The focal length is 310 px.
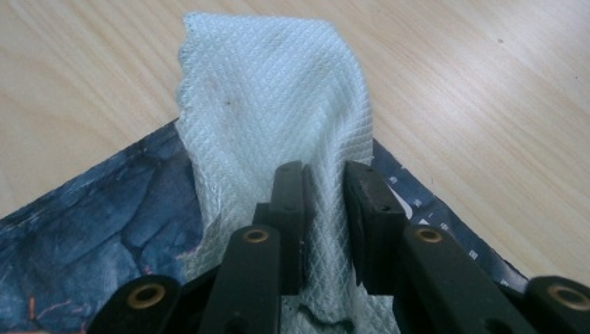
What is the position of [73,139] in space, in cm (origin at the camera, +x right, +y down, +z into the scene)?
(-9.0, -1.1, 12.3)

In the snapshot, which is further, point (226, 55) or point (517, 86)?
point (517, 86)

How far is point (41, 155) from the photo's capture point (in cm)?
11.8

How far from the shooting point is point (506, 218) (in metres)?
0.14

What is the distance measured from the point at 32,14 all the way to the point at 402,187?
190 mm

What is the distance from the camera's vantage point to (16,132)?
0.12 metres

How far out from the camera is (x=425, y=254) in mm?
60

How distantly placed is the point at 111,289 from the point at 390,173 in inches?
4.33

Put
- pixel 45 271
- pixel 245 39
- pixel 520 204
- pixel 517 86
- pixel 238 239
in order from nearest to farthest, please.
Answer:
pixel 238 239 → pixel 45 271 → pixel 245 39 → pixel 520 204 → pixel 517 86

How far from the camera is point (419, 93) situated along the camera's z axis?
16.3 centimetres

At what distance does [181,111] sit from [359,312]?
0.08 meters

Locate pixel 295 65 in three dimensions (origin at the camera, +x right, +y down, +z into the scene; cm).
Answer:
(0.0, -3.9, 11.8)

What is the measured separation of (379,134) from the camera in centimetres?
14.8

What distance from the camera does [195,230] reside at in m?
0.10

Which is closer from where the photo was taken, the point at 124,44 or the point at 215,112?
the point at 215,112

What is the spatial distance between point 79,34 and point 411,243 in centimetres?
17.1

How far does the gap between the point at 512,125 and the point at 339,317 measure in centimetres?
14.9

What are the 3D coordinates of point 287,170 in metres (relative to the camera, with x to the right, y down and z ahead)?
(-0.002, 0.001, 0.091)

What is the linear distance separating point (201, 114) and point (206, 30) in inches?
1.51

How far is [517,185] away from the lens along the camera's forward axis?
0.15 metres

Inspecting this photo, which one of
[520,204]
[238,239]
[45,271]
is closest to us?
[238,239]

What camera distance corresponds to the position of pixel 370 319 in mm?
84

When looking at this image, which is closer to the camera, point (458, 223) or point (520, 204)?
point (458, 223)
